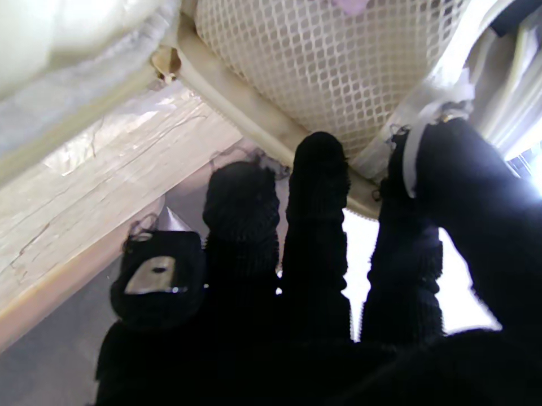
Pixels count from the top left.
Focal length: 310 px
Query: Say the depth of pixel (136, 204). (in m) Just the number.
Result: 0.433
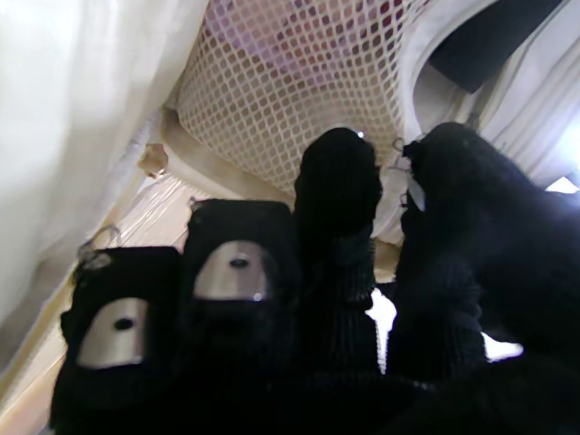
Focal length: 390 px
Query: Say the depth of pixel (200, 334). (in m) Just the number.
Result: 0.069
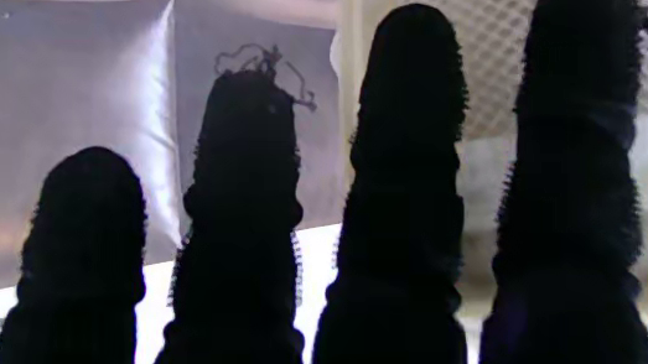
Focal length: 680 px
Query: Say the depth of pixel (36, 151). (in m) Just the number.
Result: 0.448
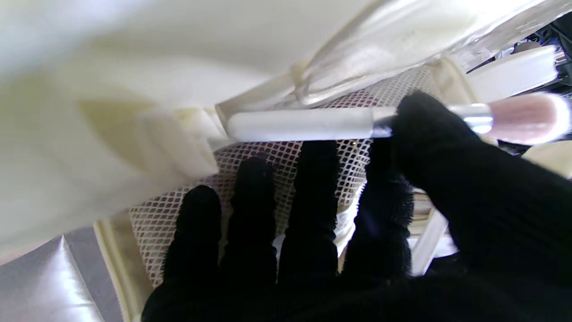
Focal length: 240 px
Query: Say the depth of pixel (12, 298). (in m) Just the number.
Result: 0.311
